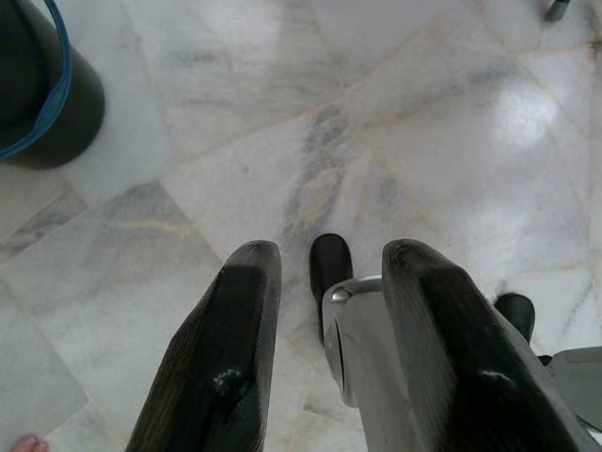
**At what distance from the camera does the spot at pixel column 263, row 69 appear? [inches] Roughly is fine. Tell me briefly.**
The camera sees the spot at pixel column 263, row 69 at a depth of 27 inches.

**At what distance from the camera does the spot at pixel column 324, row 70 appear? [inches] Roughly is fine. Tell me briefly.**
The camera sees the spot at pixel column 324, row 70 at a depth of 27 inches.

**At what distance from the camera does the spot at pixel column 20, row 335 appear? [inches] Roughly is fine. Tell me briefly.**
The camera sees the spot at pixel column 20, row 335 at a depth of 26 inches.

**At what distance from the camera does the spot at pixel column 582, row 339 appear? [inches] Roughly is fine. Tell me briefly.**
The camera sees the spot at pixel column 582, row 339 at a depth of 25 inches.

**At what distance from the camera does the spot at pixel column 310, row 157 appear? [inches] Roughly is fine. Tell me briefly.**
The camera sees the spot at pixel column 310, row 157 at a depth of 26 inches.

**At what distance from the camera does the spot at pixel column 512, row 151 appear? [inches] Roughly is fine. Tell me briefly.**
The camera sees the spot at pixel column 512, row 151 at a depth of 26 inches.

